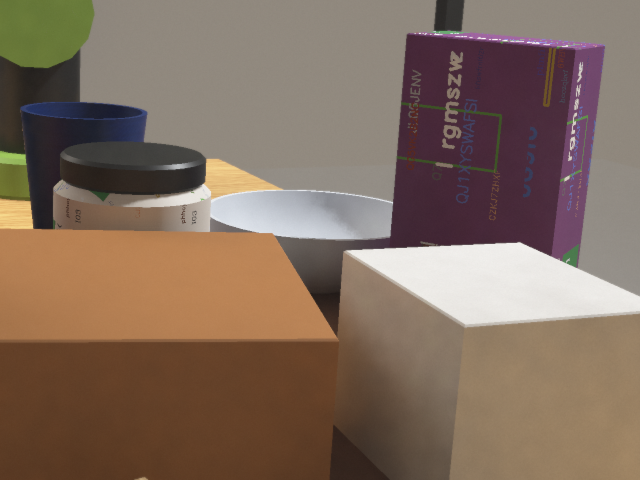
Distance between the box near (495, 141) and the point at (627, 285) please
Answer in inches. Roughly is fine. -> My estimate is 135 inches.
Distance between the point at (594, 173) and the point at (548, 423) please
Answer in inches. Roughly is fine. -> My estimate is 231 inches.
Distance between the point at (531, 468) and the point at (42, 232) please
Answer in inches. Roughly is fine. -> My estimate is 10 inches.
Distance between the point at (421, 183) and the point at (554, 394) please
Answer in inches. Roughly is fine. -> My estimate is 9 inches.
